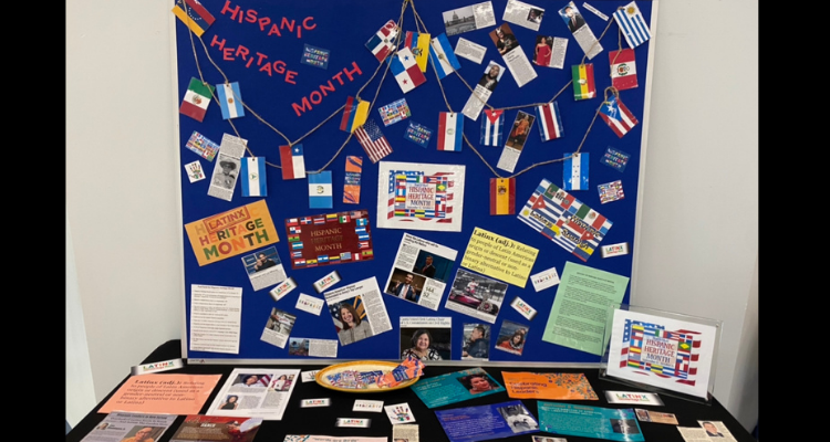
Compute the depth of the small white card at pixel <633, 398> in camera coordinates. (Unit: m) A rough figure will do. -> around 1.6 meters
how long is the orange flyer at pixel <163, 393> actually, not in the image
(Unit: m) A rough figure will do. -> around 0.3 meters
